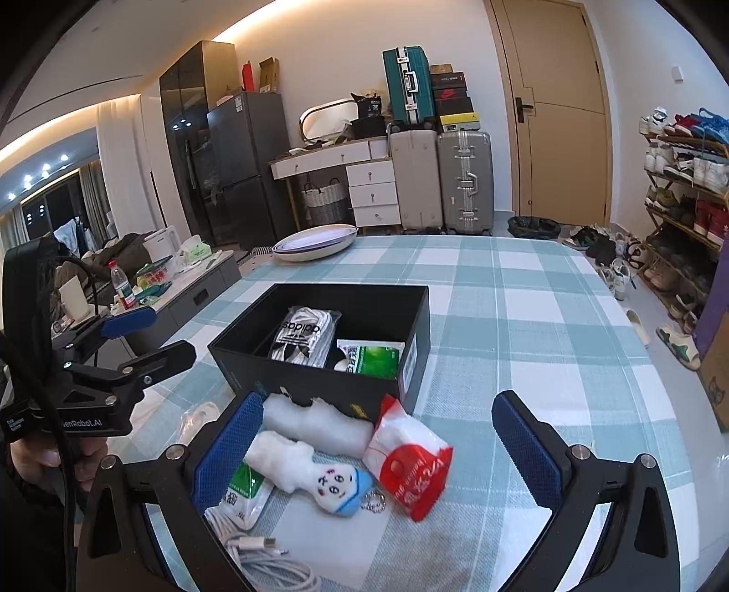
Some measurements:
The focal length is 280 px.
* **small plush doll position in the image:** (310,469)
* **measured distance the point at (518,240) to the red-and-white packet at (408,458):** 581 millimeters
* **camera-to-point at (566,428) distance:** 196 millimeters
